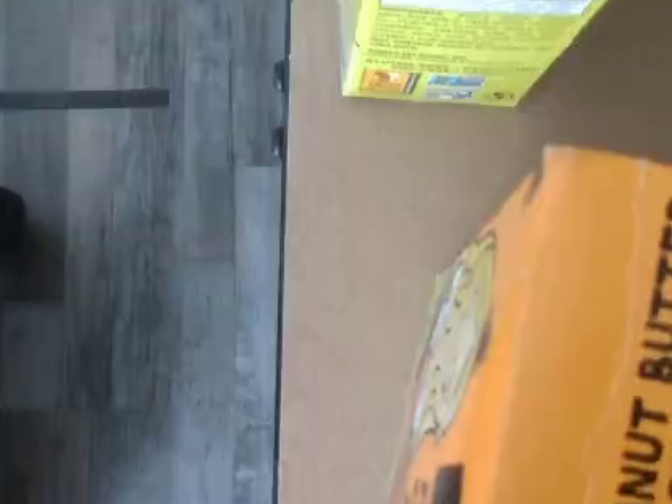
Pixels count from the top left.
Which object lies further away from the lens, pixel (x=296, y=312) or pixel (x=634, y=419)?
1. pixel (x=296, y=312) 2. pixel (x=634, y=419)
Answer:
1
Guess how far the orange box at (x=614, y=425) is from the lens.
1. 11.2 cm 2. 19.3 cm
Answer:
1
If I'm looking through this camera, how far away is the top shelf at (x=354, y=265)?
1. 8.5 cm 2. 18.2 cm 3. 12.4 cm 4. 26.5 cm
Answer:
4
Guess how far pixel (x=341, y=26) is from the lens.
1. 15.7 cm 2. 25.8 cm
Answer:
2
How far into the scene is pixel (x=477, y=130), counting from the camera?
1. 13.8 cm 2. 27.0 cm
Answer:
2
